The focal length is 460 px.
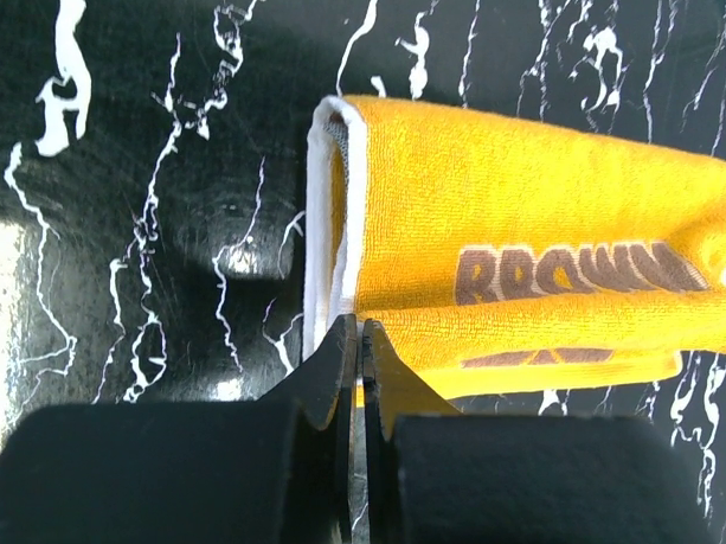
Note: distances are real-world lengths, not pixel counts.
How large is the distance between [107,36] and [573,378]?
0.247 metres

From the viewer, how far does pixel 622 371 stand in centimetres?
25.1

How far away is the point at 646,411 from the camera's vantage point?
301mm

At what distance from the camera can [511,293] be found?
0.206m

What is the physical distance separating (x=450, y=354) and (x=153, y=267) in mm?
111

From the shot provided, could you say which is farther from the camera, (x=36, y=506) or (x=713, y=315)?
(x=713, y=315)

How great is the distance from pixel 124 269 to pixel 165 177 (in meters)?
0.034

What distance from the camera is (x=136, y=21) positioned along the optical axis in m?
0.150

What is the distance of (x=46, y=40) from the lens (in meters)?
0.141

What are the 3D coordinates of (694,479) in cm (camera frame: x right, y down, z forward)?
(24.9, 15.6, 33.9)

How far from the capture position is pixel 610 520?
2.9 cm

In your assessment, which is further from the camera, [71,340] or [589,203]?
[589,203]

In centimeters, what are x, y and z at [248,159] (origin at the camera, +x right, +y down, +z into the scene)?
(-4.2, -4.2, 17.1)

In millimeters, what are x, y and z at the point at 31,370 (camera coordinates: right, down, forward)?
(-107, 32, 149)

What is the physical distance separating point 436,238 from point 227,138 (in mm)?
86

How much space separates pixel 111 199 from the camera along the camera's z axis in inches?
6.03

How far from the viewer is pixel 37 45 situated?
0.140 meters

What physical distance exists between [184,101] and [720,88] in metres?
0.329

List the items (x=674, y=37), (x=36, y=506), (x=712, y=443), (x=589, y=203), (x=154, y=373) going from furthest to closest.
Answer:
(x=712, y=443), (x=674, y=37), (x=589, y=203), (x=154, y=373), (x=36, y=506)

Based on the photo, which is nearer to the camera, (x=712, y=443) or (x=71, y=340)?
(x=71, y=340)

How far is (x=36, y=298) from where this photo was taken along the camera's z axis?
5.79 inches

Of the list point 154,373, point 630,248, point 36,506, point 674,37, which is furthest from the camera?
point 674,37

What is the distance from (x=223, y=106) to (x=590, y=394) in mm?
253
